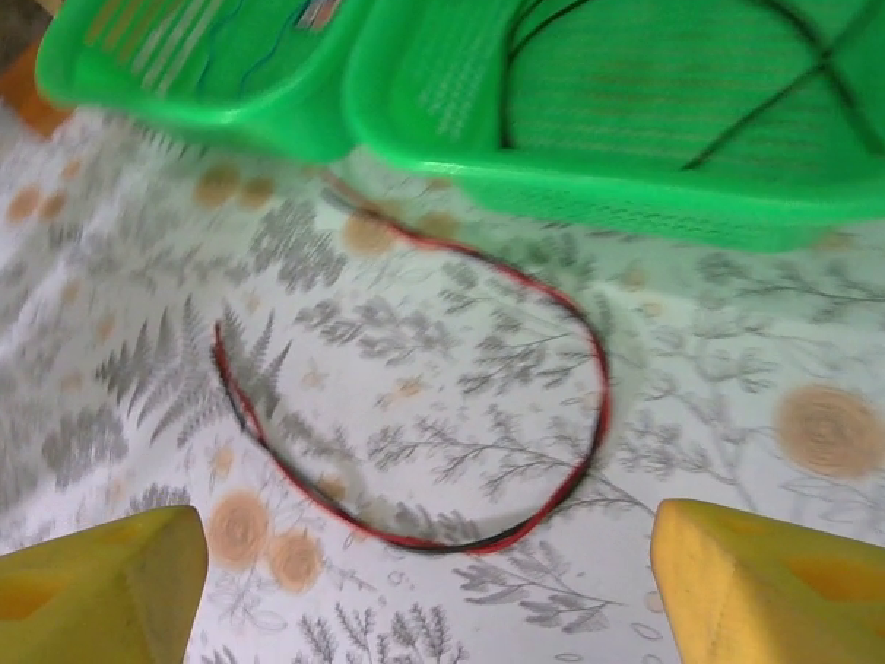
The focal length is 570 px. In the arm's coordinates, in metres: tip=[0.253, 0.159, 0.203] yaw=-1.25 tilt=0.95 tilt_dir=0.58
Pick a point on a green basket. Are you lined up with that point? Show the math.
Green basket: at (637, 72)
Going straight down, the gripper lands at: (569, 570)
Error right in the picture ≈ 0.076 m
Error up in the picture ≈ 0.269 m
Picture right, in the arm's axes = (cos(yaw), sin(yaw)) = (cos(-1.25), sin(-1.25)) = (0.315, -0.949)
Picture up, in the arm's axes = (-sin(yaw), cos(yaw)) = (0.949, 0.315)
Move = error right × picture right + error up × picture up = 0.076 × (0.315, -0.949) + 0.269 × (0.949, 0.315) = (0.279, 0.013) m
Goal = tip + move = (0.253, 0.159) + (0.279, 0.013) = (0.532, 0.172) m
Length of the move = √(0.279² + 0.013²) = 0.279 m
Lined up (within 0.02 m)? 0.279 ≥ 0.02, so no
